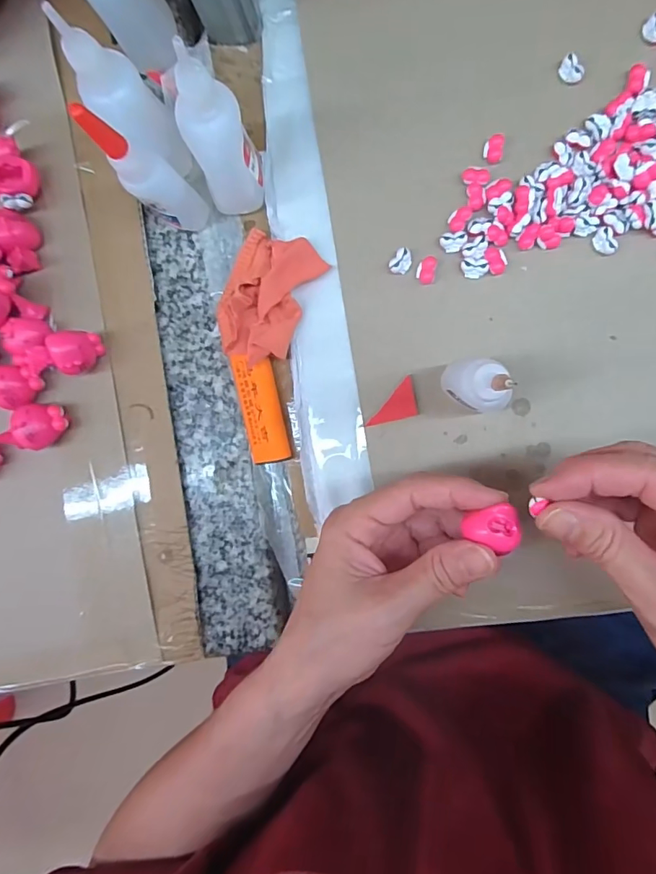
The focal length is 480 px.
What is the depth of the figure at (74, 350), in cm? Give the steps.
Endpoints: (45, 348), (104, 348)
True span ~ 3.3 cm
Span in the image = 104 - 45 = 59 px
Distance = focal length * true span / span in the image = 480 * 3.3 / 59 = 26.8 cm
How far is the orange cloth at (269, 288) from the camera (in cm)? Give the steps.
Endpoints: (307, 240), (247, 360)
True span ~ 7.5 cm
Span in the image = sqrt((307 - 247)**2 + (360 - 240)**2) = 134 px
Distance = focal length * true span / span in the image = 480 * 7.5 / 134 = 26.9 cm
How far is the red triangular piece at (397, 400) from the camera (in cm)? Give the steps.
Endpoints: (410, 376), (366, 427)
True span ~ 3.8 cm
Span in the image = sqrt((410 - 366)**2 + (427 - 376)**2) = 67 px
Distance = focal length * true span / span in the image = 480 * 3.8 / 67 = 27.2 cm
